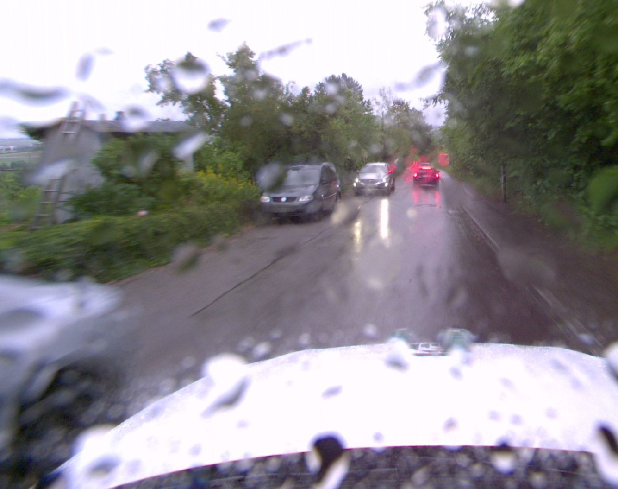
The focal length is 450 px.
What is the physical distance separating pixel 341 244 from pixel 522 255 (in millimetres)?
3651

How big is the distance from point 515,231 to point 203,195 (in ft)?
25.1

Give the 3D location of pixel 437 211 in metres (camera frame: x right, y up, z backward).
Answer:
(4.61, 1.11, -15.62)

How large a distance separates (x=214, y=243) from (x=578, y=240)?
24.5ft

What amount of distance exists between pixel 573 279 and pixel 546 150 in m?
5.61

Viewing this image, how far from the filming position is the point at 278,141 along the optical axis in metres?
18.6

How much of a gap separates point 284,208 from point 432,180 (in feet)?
54.6

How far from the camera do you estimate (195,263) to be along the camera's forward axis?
26.6ft

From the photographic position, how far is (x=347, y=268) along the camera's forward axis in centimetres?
689

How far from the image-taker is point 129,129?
1291cm

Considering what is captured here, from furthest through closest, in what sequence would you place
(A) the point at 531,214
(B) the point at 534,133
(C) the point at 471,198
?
(C) the point at 471,198, (A) the point at 531,214, (B) the point at 534,133

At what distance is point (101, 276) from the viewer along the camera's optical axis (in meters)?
2.89

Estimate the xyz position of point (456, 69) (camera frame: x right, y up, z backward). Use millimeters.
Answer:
(3451, 4065, -9790)

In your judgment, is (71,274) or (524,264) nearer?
(71,274)

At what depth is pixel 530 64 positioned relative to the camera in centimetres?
675

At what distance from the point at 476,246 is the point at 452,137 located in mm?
25240

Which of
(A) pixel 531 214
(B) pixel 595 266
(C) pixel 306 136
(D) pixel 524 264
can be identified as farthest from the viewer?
(C) pixel 306 136

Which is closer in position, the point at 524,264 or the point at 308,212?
the point at 524,264

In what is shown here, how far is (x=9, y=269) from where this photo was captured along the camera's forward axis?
100 inches

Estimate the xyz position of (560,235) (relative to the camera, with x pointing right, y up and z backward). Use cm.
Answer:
(483, 10, -791)

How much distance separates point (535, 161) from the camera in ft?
33.0

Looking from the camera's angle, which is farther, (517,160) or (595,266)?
(517,160)

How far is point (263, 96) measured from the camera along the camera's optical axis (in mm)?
17946
